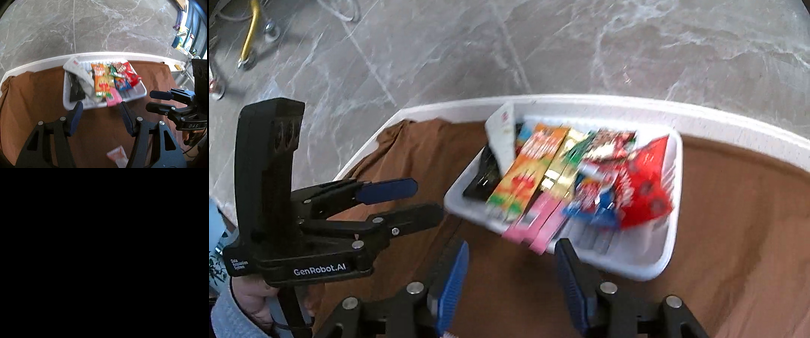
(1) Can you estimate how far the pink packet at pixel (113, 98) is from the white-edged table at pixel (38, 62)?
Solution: about 32.7 cm
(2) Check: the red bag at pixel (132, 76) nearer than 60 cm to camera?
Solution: yes
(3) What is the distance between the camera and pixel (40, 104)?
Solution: about 20.6 cm
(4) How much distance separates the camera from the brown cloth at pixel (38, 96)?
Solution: about 21.9 cm
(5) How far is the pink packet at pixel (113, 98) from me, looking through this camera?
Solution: about 22.1 cm
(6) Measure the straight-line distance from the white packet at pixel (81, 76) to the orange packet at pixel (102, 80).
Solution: about 6.2 cm
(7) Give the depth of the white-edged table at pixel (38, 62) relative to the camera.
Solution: about 25.7 cm
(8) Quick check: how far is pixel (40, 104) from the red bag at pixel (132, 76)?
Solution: about 33.3 cm
